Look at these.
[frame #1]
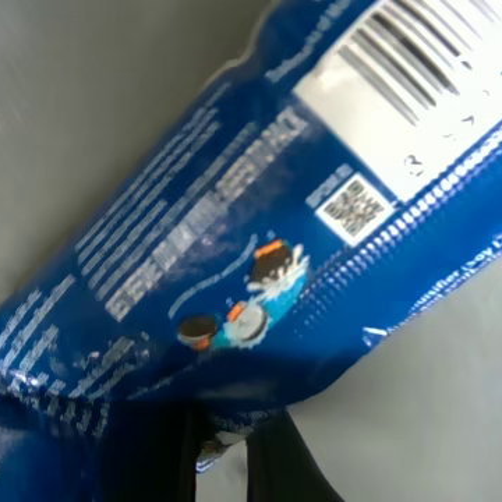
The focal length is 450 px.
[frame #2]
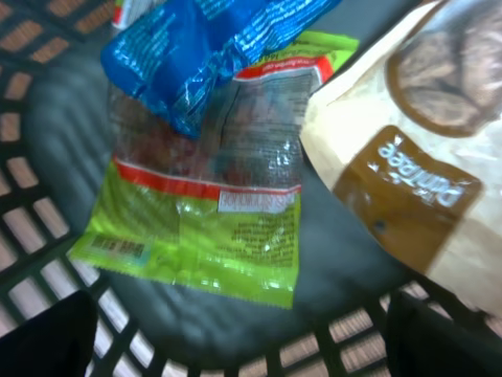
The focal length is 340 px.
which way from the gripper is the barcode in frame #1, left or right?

right

